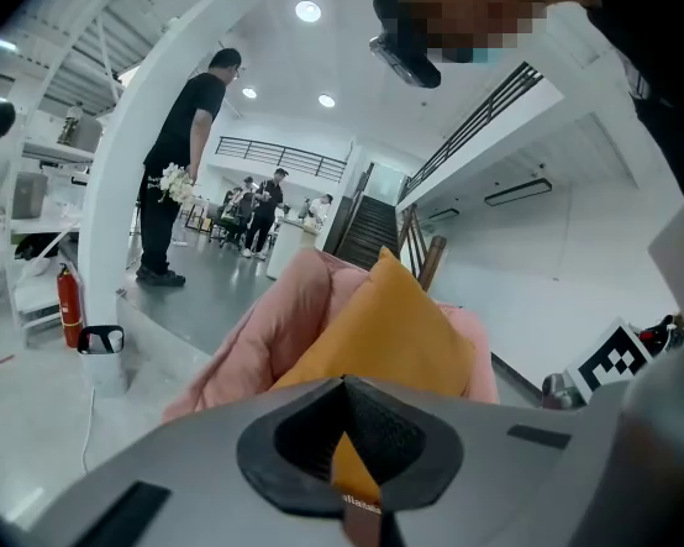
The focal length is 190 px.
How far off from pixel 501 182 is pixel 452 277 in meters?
2.160

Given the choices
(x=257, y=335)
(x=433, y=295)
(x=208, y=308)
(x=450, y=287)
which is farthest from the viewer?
(x=433, y=295)

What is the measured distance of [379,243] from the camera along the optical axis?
399.2 centimetres

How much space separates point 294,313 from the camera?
404 mm

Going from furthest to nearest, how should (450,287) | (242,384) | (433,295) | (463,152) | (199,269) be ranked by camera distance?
(433,295), (450,287), (463,152), (199,269), (242,384)

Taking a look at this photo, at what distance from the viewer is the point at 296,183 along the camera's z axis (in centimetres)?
597.1

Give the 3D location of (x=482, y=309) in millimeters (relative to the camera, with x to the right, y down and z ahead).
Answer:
(2342, 567, 2665)

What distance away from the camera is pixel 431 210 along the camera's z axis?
4.697 meters

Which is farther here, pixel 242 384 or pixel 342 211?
pixel 342 211

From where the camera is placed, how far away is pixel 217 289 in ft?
4.575

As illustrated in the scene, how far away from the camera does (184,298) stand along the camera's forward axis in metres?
1.025

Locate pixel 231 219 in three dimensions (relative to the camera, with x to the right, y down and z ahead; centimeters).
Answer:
(-188.3, -95.5, 288.9)

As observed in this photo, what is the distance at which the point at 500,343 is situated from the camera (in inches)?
81.01

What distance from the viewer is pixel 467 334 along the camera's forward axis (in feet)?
1.518

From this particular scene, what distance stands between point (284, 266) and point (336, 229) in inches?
31.47

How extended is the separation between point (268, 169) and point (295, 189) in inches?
46.08

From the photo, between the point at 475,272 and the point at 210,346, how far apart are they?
3.957 m

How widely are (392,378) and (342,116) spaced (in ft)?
24.139

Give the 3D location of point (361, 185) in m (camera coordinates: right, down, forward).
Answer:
(0.452, -2.079, 4.224)

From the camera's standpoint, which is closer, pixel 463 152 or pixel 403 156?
pixel 463 152

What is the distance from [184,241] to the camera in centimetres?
239.3

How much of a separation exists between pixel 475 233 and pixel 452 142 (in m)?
1.896

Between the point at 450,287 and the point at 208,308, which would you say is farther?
the point at 450,287
